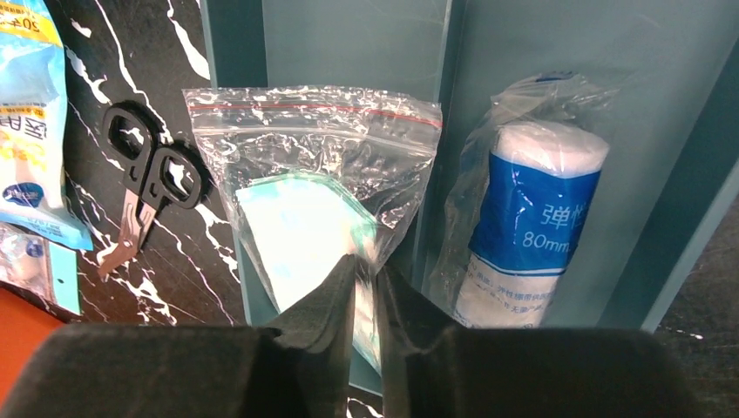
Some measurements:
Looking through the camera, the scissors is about 0.201 m away.
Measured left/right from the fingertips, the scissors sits 0.115 m left.
